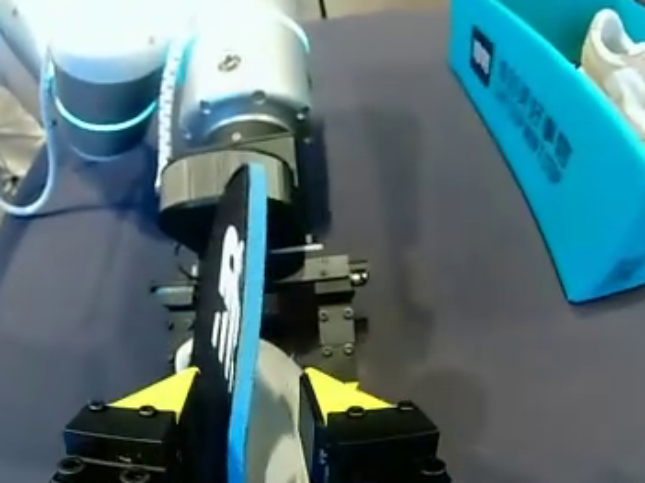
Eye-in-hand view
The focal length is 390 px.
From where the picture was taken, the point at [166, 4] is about 23.4 cm away.
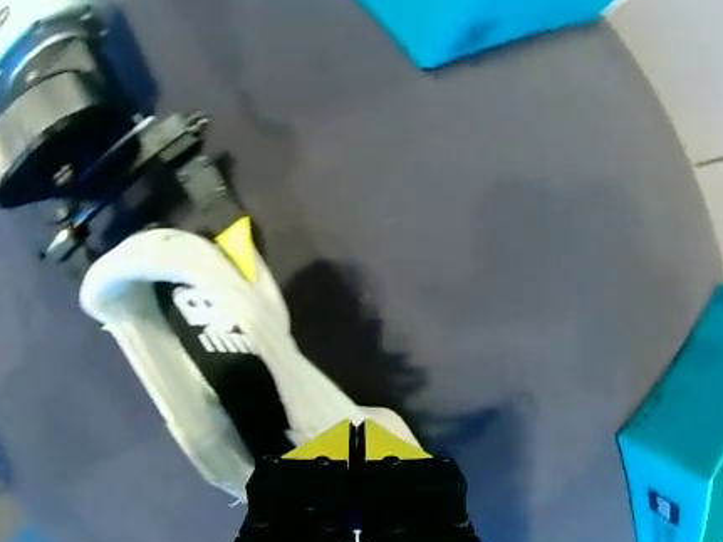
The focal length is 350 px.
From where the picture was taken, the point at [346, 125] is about 25.1 cm away.
